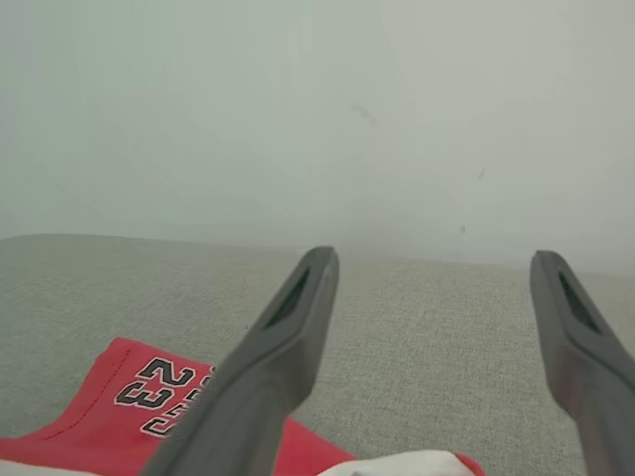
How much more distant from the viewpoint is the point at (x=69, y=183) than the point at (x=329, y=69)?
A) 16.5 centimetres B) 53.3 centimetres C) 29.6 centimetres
C) 29.6 centimetres
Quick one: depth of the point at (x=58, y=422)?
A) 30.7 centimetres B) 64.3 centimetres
A) 30.7 centimetres
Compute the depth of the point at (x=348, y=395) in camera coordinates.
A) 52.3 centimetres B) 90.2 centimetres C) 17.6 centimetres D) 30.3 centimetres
D) 30.3 centimetres
